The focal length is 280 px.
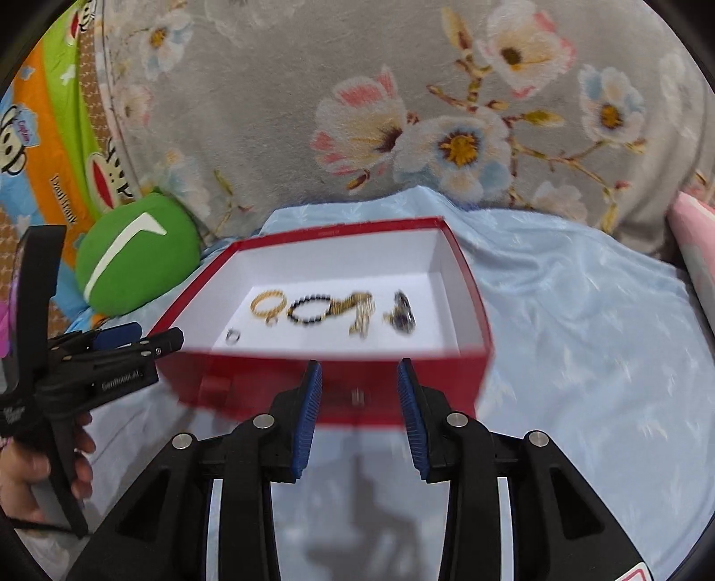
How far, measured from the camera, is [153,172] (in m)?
0.505

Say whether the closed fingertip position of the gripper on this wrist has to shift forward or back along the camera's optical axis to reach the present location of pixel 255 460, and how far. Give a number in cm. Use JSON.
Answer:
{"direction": "back", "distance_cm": 7.0}

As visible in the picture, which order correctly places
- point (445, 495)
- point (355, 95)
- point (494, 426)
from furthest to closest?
point (355, 95)
point (494, 426)
point (445, 495)

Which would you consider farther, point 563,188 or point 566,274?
point 563,188

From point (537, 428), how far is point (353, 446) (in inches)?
6.42

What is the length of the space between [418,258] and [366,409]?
0.815 ft

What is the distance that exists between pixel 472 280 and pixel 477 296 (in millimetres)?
23

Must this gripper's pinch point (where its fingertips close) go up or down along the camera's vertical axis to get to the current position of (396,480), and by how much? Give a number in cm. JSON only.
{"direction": "down", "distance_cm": 10.4}

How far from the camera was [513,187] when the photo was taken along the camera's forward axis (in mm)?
425

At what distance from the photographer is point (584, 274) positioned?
1.040 ft

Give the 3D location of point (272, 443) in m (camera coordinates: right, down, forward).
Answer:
(-0.025, 0.041, 0.069)

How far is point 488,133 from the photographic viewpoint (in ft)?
1.178

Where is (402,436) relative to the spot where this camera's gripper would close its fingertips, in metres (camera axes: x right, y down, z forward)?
(0.036, 0.080, 0.086)

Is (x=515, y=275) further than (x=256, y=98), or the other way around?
(x=256, y=98)

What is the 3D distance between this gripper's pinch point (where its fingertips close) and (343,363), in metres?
0.052

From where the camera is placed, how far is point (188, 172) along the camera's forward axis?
0.487 meters

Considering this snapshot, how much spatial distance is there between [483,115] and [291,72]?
0.319 metres

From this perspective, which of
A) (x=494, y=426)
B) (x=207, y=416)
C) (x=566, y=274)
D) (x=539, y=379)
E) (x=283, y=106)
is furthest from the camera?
(x=283, y=106)

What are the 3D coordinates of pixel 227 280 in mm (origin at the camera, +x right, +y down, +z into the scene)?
(-202, -30, 390)

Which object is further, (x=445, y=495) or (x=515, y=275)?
(x=515, y=275)

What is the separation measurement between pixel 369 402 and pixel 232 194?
53.1 centimetres

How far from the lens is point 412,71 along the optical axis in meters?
0.310

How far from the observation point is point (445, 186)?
1.490 feet

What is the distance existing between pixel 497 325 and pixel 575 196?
350 millimetres

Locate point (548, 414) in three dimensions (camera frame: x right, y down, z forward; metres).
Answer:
(0.172, 0.103, 0.193)

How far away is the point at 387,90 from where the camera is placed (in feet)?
1.122

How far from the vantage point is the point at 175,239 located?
530 mm
